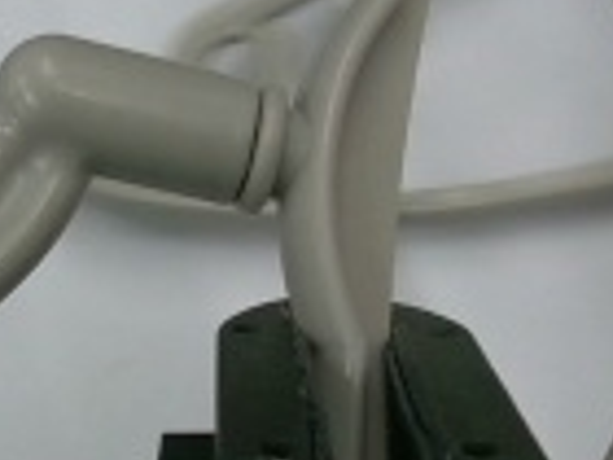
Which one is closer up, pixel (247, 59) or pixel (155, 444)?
pixel (155, 444)

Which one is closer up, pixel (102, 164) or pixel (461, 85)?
pixel (102, 164)

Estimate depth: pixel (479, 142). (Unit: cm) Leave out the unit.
24.5

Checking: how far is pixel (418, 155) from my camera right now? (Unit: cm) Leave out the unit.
24.5

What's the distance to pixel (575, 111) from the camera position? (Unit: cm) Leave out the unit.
24.5

